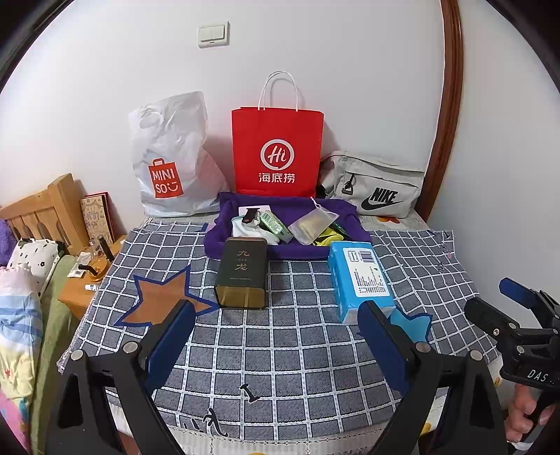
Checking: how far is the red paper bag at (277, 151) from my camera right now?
It's 20.0 inches away.
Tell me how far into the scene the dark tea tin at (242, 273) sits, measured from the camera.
It's 13.1 inches away.
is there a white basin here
no
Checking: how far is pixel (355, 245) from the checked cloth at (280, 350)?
approx 9.5 inches
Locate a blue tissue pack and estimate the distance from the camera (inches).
(361, 280), 13.2 inches
